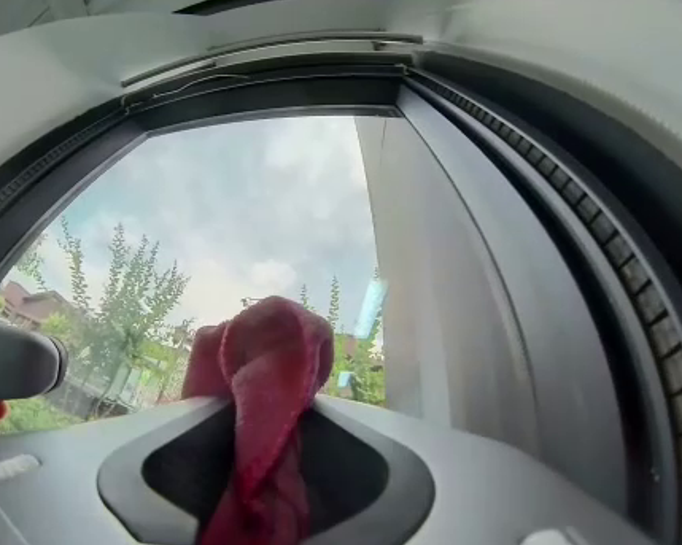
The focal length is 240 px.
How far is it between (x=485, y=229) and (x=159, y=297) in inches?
124.27

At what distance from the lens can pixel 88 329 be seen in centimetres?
175.5

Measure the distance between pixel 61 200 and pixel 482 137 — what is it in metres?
0.656

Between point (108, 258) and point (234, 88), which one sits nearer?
point (234, 88)

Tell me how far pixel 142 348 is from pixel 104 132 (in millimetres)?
2935

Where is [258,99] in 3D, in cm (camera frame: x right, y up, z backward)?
(-16.0, 38.3, -43.9)

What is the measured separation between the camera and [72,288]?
62.40 inches

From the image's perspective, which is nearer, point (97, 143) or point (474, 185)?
point (474, 185)

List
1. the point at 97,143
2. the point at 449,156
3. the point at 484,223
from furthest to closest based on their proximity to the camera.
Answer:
the point at 97,143, the point at 449,156, the point at 484,223

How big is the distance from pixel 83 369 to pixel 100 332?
54.9cm

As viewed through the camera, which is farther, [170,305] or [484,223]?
[170,305]

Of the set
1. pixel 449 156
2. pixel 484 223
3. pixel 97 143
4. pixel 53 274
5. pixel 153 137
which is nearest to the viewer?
pixel 484 223

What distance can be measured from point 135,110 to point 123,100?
7.6 cm

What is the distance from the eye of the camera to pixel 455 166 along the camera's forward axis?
0.246 m

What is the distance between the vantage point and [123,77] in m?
0.364

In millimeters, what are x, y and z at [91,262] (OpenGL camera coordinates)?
(-2759, 136, -1781)

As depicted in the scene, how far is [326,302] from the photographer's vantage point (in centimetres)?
249.2

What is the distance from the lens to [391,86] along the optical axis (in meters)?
0.428

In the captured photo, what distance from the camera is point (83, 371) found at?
5.494 ft

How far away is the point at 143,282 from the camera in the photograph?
2234mm

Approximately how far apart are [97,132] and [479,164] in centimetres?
68.0

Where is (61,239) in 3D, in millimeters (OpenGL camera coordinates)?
(-2898, 403, -1451)

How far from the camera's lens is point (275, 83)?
40.3 cm
